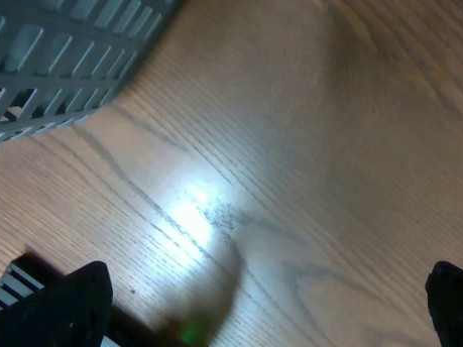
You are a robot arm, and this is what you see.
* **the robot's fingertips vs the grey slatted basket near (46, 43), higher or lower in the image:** Lower.
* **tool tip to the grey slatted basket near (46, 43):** 0.16 m.
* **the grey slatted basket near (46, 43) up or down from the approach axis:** Up.
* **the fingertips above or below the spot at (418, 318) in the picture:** Above.
